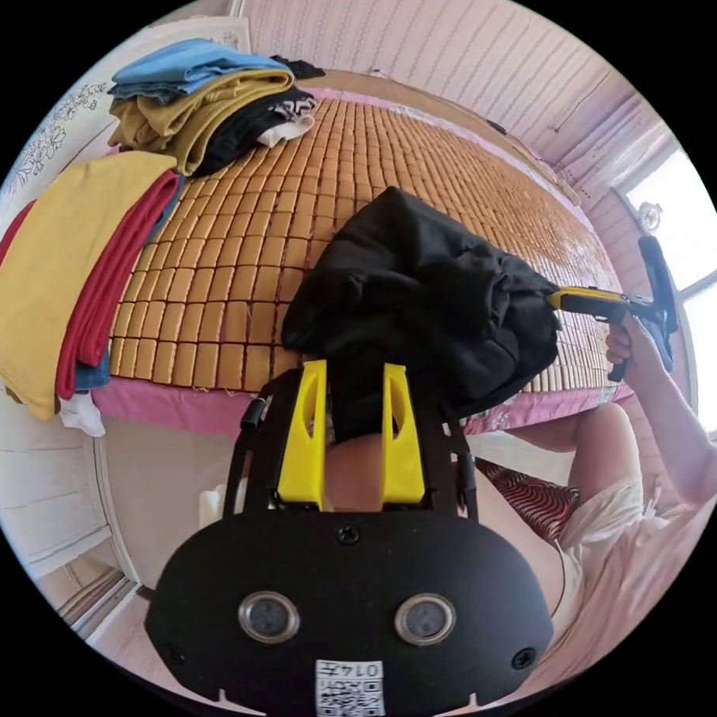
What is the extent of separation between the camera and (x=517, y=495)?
1.267 feet

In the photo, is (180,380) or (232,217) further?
(232,217)

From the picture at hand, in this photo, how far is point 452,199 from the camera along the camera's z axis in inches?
13.87

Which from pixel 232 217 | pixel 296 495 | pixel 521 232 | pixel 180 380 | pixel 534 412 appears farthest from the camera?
pixel 521 232

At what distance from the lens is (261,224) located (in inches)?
9.51

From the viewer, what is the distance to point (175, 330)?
0.195 meters

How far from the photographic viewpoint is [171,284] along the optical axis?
20.2 centimetres

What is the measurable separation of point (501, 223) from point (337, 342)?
1.577 feet

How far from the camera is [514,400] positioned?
28.3cm

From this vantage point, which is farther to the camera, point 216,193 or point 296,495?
point 216,193

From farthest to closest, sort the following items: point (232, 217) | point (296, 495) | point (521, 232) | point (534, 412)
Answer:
point (521, 232)
point (534, 412)
point (232, 217)
point (296, 495)

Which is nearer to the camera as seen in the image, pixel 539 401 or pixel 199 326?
pixel 199 326

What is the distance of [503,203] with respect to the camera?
0.424 m

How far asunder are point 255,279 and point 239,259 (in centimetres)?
3.8

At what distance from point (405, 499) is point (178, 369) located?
0.804 feet

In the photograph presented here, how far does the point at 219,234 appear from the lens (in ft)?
0.753

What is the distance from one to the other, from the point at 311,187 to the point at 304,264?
154 millimetres

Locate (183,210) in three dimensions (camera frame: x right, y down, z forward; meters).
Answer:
(-0.265, -0.226, 0.225)

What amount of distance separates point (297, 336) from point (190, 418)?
15.8 centimetres

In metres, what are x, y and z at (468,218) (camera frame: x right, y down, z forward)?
(0.208, -0.265, 0.340)

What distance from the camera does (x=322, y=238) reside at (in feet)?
0.835

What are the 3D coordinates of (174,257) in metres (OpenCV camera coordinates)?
(-0.238, -0.131, 0.208)

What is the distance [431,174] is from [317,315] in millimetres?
444
